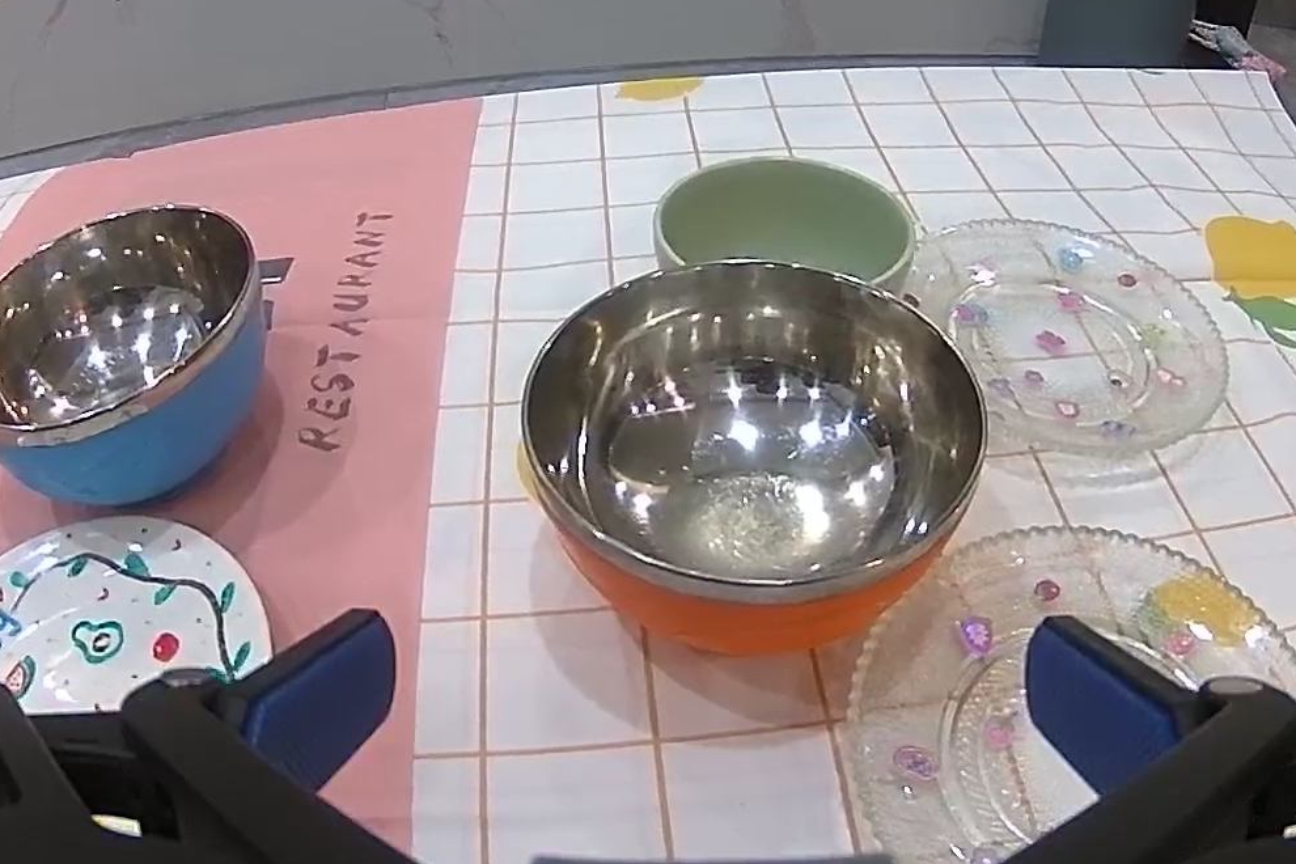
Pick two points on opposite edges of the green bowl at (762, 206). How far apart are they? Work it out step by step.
Real span ≈ 10.1 cm
Edge pixels: (657, 205), (914, 231)
Span in the image = √((914 - 657)² + (231 - 205)²) = 258 px
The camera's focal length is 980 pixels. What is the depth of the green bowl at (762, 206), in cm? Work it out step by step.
Depth = focal length × real span / span in the image = 980 × 10.1 / 258 = 38.4 cm
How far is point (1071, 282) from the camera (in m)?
0.43
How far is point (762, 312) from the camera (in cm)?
31.0
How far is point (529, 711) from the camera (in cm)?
27.6
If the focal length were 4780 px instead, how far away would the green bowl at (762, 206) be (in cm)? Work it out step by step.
Depth = focal length × real span / span in the image = 4780 × 10.1 / 258 = 187.1 cm
